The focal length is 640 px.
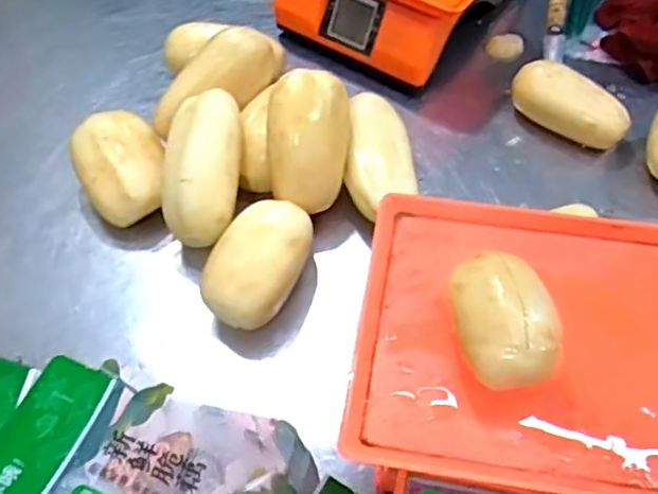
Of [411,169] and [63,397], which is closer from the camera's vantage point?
[63,397]

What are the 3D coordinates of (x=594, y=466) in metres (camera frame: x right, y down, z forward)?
(0.181, 0.149, 0.426)

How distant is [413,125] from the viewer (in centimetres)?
79.5

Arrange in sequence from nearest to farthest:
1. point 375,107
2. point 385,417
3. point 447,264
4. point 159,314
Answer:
point 385,417, point 447,264, point 159,314, point 375,107

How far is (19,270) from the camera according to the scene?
0.69 metres

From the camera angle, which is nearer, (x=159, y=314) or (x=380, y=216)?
(x=380, y=216)

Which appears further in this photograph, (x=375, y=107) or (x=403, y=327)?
(x=375, y=107)

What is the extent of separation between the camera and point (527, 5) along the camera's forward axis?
936 millimetres

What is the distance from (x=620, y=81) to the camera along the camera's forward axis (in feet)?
2.80

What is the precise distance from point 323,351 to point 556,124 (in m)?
0.40

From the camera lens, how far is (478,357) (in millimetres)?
433

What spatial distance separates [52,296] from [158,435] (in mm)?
225

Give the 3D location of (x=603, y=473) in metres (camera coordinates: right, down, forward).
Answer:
(0.185, 0.153, 0.422)

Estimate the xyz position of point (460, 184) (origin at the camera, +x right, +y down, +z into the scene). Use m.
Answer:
(0.154, -0.072, 0.739)

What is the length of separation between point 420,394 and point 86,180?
0.43m

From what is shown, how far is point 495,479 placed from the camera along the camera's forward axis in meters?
0.43

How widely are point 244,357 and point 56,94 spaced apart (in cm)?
46.4

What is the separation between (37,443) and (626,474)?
453mm

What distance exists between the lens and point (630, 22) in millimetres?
832

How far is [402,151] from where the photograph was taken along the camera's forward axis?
0.69 m

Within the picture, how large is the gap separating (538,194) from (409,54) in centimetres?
23.9

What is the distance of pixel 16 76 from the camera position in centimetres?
88.4

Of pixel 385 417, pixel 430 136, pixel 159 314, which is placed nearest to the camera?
pixel 385 417
